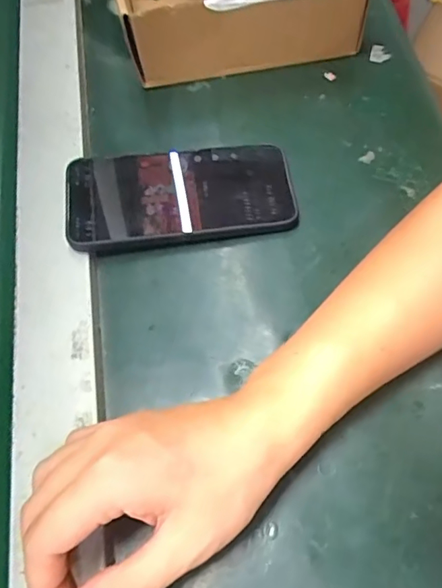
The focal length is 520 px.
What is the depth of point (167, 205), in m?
0.376
